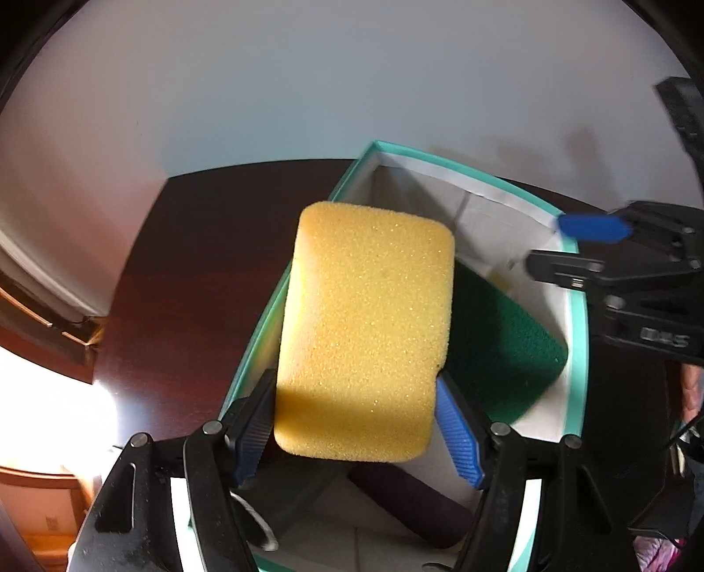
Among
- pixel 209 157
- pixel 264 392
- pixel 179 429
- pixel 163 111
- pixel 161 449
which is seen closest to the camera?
pixel 161 449

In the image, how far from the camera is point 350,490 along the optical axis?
171mm

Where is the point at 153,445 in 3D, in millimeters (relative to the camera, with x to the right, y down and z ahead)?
(-65, 46, 61)

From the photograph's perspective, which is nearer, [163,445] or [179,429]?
[163,445]

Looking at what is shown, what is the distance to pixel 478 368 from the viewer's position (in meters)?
0.15

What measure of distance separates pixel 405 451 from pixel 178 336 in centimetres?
23.2

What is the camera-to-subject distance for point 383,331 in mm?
109

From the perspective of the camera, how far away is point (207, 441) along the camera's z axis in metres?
0.07

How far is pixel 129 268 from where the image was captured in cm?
25.8

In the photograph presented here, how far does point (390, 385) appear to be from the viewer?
0.348 feet

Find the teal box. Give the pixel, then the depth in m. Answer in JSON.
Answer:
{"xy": [577, 352], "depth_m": 0.125}

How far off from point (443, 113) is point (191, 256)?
347 millimetres

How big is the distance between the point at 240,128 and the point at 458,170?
274 mm

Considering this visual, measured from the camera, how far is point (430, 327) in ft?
0.36

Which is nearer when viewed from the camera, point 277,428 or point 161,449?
point 161,449

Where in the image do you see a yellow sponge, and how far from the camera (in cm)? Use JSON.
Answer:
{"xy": [366, 335], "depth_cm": 10.9}

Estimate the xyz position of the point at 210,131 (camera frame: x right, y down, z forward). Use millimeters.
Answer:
(-190, -227, 272)

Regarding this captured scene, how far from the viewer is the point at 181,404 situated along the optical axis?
0.651 feet

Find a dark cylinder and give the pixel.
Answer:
(409, 501)

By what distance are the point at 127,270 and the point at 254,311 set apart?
20.3cm
